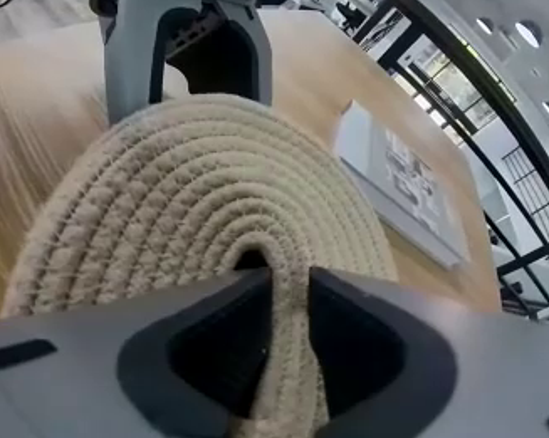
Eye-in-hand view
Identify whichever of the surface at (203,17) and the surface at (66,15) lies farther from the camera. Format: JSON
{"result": "surface at (66,15)"}

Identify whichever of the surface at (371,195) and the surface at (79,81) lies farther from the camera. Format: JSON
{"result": "surface at (371,195)"}

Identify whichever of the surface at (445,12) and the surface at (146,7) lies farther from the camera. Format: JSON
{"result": "surface at (445,12)"}

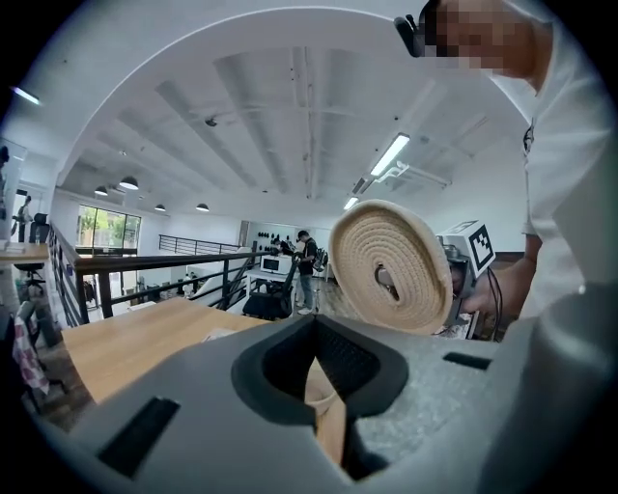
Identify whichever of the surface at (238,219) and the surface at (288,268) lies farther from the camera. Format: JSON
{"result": "surface at (238,219)"}

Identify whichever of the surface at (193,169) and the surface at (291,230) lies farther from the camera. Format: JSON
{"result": "surface at (291,230)"}

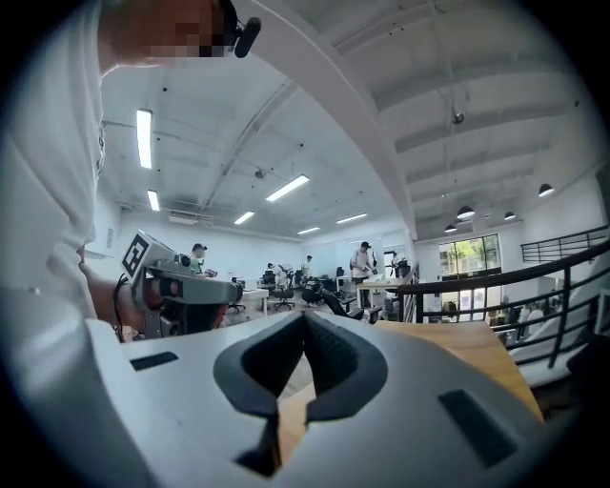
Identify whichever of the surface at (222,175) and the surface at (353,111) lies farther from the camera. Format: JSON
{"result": "surface at (222,175)"}

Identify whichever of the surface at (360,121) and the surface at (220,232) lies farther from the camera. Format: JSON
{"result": "surface at (220,232)"}

